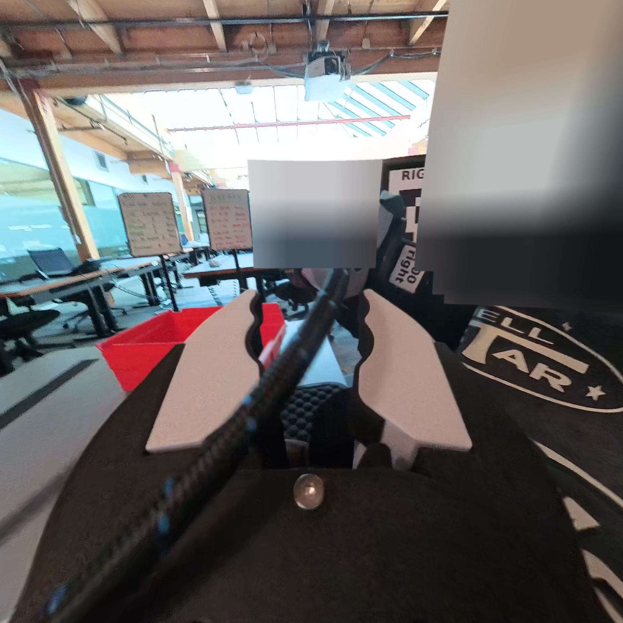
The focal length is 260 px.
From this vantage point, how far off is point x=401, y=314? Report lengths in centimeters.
10.5 cm
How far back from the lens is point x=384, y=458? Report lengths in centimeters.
5.8 cm
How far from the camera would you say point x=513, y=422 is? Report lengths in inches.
2.6 in
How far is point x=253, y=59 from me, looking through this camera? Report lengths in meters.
3.351 m
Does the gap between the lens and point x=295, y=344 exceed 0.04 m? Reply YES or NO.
YES
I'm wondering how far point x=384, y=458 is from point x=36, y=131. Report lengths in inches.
216.0 in
